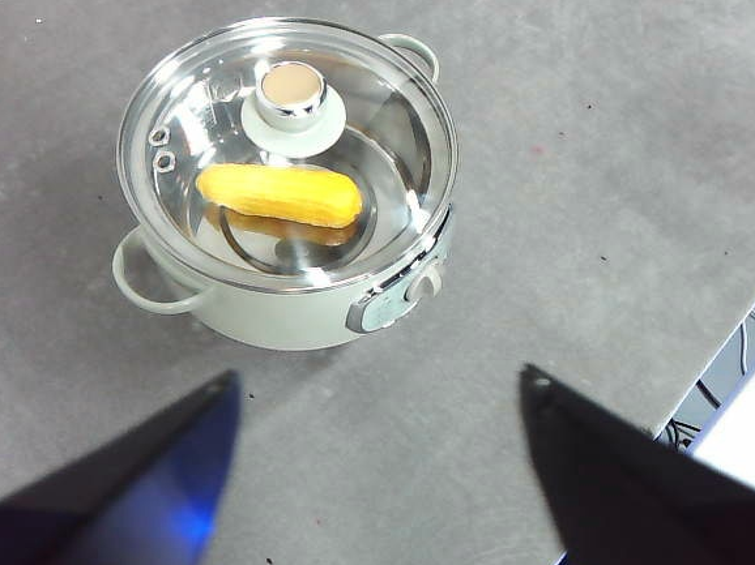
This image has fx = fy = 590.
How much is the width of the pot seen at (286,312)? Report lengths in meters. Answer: Approximately 0.230 meters.
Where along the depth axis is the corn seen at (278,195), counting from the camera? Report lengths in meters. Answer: Approximately 0.450 meters.
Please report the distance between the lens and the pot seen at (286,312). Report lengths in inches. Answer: Approximately 15.7 inches.
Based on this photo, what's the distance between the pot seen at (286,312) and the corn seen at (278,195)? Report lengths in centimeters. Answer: Approximately 10.0 centimeters.
